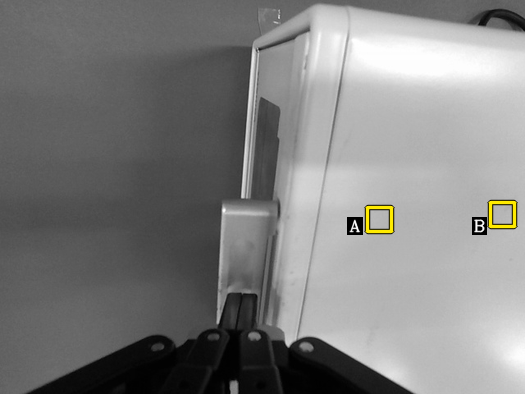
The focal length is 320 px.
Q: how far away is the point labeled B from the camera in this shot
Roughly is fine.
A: 6 inches.
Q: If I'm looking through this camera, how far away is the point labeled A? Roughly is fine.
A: 5 inches.
